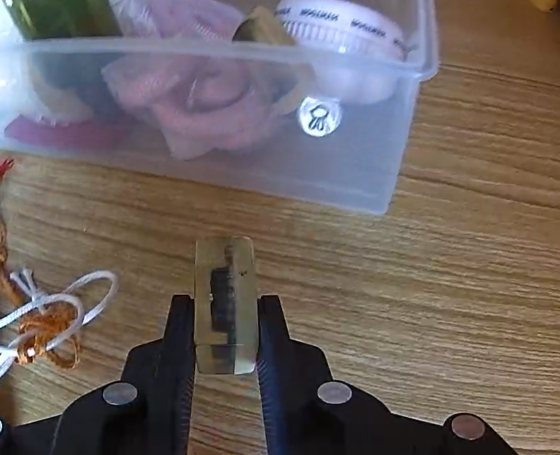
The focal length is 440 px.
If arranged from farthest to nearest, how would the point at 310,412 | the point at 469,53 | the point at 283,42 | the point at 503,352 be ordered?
the point at 469,53, the point at 283,42, the point at 503,352, the point at 310,412

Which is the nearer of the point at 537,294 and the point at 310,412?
the point at 310,412

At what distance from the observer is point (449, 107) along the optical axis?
211 mm

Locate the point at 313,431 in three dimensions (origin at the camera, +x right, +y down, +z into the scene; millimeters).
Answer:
(7, 37, 74)

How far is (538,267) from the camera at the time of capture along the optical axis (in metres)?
0.15

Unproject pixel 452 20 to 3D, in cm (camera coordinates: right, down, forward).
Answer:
(12.5, -14.0, 26.4)

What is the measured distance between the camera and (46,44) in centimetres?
13.7

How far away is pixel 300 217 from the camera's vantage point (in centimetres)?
17.7

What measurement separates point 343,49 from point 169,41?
0.224 ft

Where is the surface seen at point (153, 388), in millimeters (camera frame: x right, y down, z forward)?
(-24, 32, 78)

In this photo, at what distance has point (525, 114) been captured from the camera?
0.20 metres

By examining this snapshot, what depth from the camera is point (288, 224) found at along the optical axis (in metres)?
0.18

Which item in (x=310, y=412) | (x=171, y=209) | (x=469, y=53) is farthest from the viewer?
(x=469, y=53)

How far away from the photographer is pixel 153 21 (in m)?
0.18

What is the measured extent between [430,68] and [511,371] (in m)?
0.10

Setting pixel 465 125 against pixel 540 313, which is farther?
pixel 465 125

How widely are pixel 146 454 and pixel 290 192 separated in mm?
129

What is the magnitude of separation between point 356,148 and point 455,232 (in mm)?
58

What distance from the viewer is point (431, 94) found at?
218 millimetres

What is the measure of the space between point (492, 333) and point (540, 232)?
0.175 ft

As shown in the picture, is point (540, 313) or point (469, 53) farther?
point (469, 53)

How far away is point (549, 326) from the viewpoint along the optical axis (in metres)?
0.14
